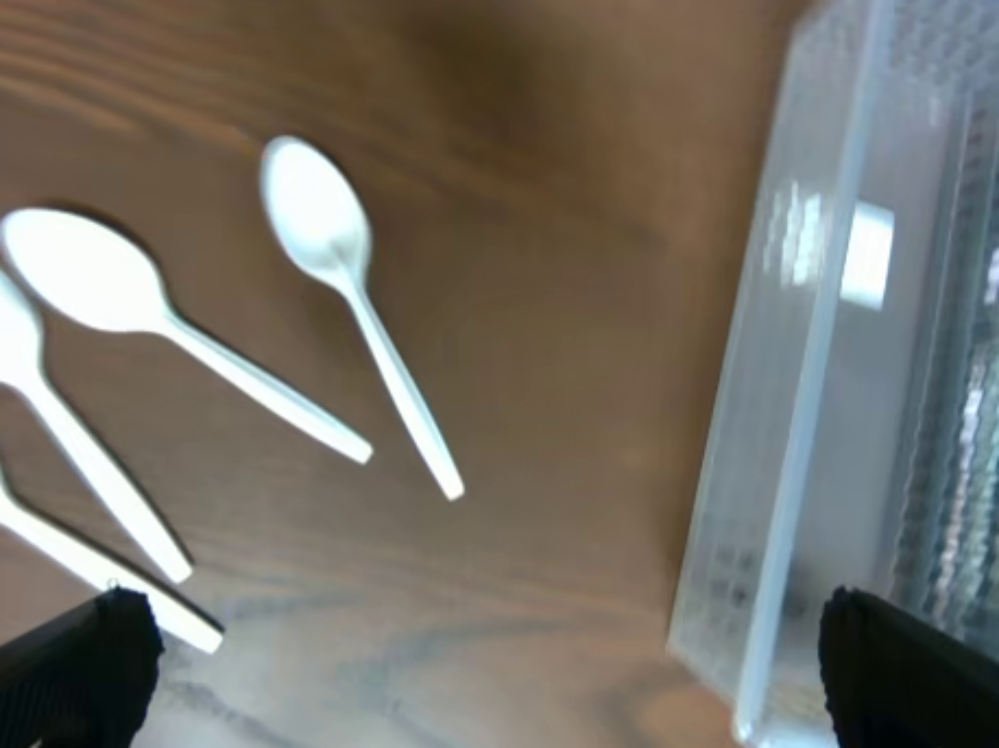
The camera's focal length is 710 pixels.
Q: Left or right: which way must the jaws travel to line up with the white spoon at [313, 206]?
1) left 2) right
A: 1
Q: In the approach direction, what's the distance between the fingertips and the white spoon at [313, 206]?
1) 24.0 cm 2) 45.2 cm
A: 1
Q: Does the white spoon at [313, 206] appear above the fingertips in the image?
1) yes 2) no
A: 1
